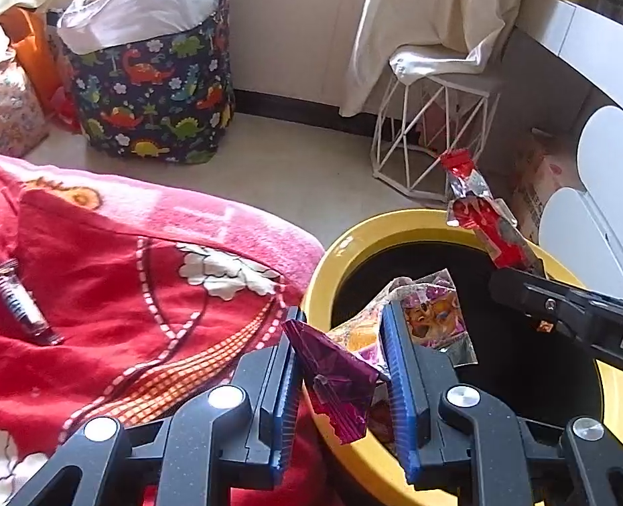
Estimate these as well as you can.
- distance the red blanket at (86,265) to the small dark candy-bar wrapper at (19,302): 6 cm
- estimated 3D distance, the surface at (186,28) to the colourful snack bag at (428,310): 104 cm
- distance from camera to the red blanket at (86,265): 27 cm
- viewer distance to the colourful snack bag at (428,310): 14 cm
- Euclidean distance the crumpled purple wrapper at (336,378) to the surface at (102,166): 130 cm
